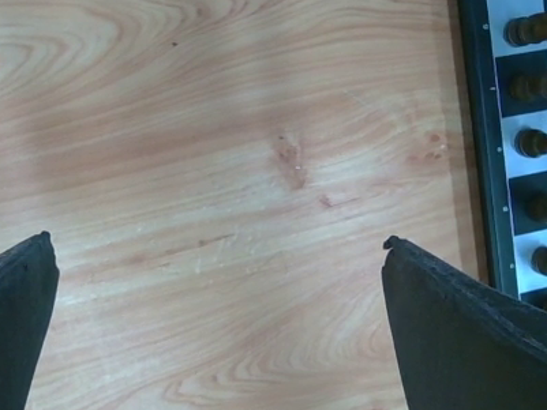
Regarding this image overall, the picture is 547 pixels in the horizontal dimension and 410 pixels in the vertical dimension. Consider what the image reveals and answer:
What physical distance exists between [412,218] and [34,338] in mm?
277

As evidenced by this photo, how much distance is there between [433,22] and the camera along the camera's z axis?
1.165ft

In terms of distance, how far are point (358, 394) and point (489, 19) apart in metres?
0.236

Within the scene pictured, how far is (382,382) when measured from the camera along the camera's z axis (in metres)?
0.378

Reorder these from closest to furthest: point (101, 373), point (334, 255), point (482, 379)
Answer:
point (482, 379)
point (101, 373)
point (334, 255)

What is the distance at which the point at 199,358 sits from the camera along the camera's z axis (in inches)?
13.61

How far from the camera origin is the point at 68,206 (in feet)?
1.032

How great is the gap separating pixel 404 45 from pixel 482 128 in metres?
0.066

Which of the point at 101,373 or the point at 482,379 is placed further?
the point at 101,373

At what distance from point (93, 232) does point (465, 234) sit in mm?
226

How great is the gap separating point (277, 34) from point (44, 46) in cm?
12.8

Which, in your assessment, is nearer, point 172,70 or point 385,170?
point 172,70

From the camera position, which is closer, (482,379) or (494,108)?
(482,379)

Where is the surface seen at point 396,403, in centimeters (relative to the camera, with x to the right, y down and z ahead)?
(7.6, 12.5, 38.2)

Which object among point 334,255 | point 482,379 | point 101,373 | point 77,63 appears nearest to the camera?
point 482,379

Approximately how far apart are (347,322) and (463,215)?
9.8 centimetres

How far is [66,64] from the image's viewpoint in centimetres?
30.4

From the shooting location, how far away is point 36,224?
1.022ft

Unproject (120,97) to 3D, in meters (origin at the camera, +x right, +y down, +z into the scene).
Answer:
(-0.084, -0.059, 0.314)

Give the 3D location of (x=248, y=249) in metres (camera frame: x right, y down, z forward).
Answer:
(-0.015, 0.026, 0.344)

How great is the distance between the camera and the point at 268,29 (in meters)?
0.330

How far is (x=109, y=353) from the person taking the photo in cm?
33.1

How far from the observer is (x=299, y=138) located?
34.3 centimetres
